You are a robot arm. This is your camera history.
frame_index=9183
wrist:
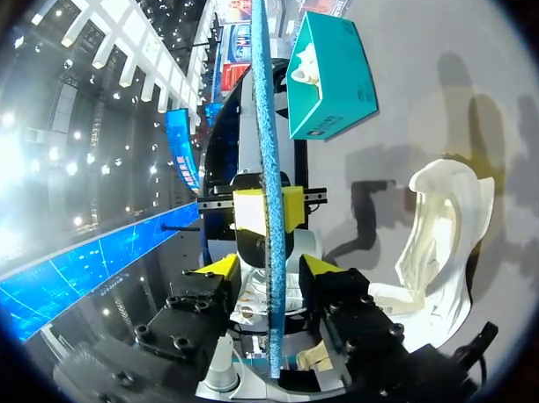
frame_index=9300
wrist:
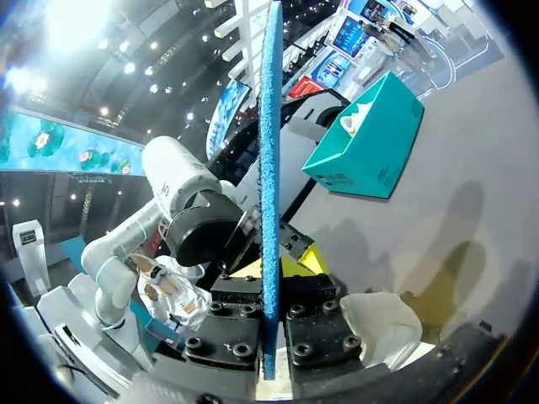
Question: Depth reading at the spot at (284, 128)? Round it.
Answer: approximately 8 feet

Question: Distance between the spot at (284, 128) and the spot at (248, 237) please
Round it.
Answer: approximately 8 feet

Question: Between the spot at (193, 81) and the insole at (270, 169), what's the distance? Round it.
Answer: approximately 23 feet

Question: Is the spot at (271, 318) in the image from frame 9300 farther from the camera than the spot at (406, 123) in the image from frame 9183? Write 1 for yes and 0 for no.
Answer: 0

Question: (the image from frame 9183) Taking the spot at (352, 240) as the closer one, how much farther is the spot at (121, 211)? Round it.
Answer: approximately 14 feet

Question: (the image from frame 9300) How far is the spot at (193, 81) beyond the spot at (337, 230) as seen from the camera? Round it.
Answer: approximately 15 feet

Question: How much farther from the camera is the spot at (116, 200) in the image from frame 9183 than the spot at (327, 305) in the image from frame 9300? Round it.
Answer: 14 feet

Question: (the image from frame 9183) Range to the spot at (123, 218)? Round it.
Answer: approximately 15 feet

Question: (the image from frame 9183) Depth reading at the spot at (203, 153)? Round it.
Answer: approximately 8 feet

